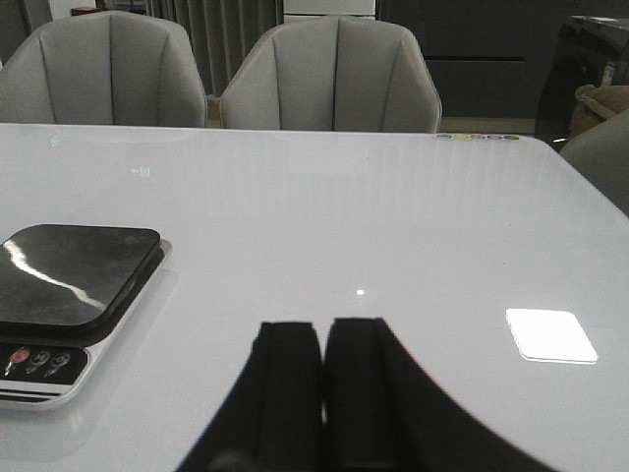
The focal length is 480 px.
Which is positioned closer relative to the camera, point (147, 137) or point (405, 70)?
point (147, 137)

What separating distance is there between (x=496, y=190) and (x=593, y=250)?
15.9 centimetres

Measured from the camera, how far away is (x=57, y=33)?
1111 mm

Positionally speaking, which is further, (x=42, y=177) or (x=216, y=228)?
(x=42, y=177)

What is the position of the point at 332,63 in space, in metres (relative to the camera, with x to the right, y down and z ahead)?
(0.049, -0.373, 1.125)

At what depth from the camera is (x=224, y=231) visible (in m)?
0.54

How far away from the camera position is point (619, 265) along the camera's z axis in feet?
1.57

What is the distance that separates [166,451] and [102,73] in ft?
3.52

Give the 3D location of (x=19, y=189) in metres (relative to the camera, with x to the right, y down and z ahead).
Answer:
(-0.385, -0.046, 0.642)

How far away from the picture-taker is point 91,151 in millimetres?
772

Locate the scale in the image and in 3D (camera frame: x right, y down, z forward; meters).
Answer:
(69, 285), at (-0.189, 0.048, 0.380)

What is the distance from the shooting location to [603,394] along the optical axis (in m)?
0.34

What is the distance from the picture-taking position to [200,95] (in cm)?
105.2

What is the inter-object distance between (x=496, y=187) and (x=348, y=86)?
563 millimetres

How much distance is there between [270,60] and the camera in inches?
43.26

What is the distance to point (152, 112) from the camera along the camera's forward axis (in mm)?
1138

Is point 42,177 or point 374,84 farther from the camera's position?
point 374,84

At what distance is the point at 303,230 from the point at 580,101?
4.395 ft
